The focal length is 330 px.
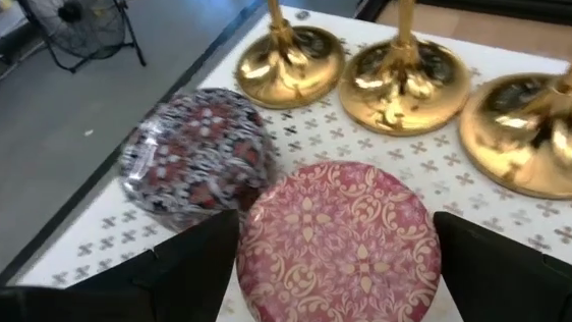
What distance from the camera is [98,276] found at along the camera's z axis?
64 mm

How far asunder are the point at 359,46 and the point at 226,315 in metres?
0.167

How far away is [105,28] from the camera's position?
185.1 cm

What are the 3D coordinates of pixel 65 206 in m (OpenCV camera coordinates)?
(-0.946, 0.195, 1.454)

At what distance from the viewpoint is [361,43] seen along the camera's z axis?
8.07 inches

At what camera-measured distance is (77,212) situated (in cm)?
141.9

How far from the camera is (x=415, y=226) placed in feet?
0.261

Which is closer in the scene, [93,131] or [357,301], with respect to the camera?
[357,301]

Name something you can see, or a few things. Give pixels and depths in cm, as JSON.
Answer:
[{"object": "round pink patterned tin", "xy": [340, 248], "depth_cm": 7.9}, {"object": "dark patterned round tin", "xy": [193, 158], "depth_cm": 12.8}]

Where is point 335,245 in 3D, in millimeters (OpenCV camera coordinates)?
(12, 21, 80)

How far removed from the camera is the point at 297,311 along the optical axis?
0.243ft

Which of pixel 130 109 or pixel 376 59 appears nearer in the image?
pixel 376 59

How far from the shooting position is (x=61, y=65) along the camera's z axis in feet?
6.635

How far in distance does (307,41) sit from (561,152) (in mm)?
137

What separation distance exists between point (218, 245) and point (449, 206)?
0.100m

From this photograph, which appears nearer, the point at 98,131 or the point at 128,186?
the point at 128,186

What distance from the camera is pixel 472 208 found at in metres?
0.134

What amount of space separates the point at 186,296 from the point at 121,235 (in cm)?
11.0
